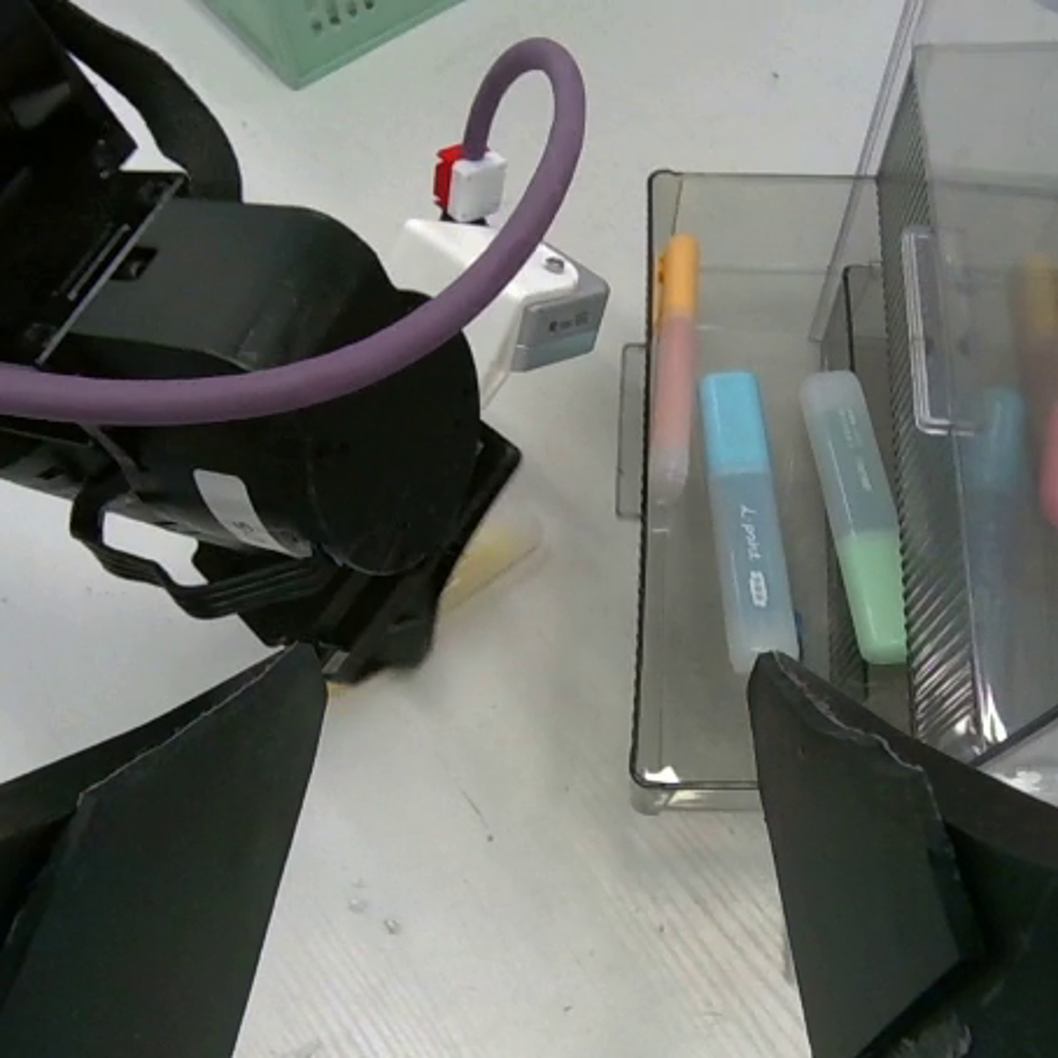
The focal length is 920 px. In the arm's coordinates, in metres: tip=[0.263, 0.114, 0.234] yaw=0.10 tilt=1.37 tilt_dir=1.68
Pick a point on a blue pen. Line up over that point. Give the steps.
Blue pen: pixel (742, 490)
Spot straight below the gripper: (568, 883)
Error right in the image: about 0.064 m
Error up in the image: about 0.123 m
Image right, in the arm's axes = (cos(yaw), sin(yaw)) = (cos(0.10), sin(0.10)) = (0.995, 0.100)
Image up, in the arm's axes = (-sin(yaw), cos(yaw)) = (-0.100, 0.995)
Move = error right * image right + error up * image up = 0.064 * (0.995, 0.100) + 0.123 * (-0.100, 0.995) = (0.051, 0.129) m
Target = tip + move = (0.263, 0.114) + (0.051, 0.129) = (0.314, 0.243) m
Length of the move = sqrt(0.051^2 + 0.129^2) = 0.139 m
Lined up before moving (within 0.02 m)? 0.139 >= 0.02, so no
